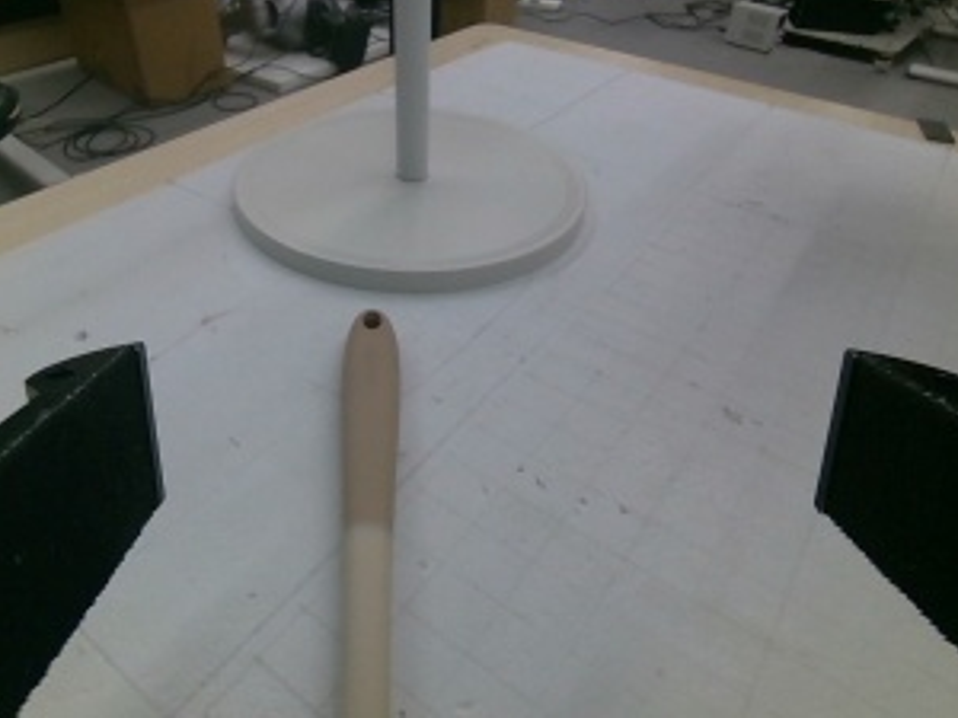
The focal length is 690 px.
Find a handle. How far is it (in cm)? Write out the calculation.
Location: (372, 496)
Endpoints: (344, 513), (395, 514)
Size in pixels = sqrt((395 - 344)^2 + (514 - 513)^2) = 51 px
Real size: about 1.6 cm
Distance from the camera = focal length * real size / size in pixels = 690 * 1.6 / 51 = 21.6 cm
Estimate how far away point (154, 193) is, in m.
0.417
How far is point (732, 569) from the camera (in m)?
0.227
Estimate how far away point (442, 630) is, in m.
0.207
